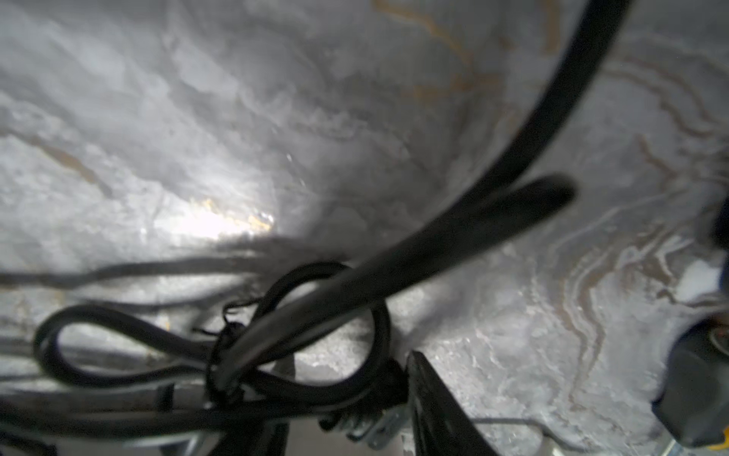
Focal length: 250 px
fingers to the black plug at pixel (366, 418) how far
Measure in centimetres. around 1.5 cm
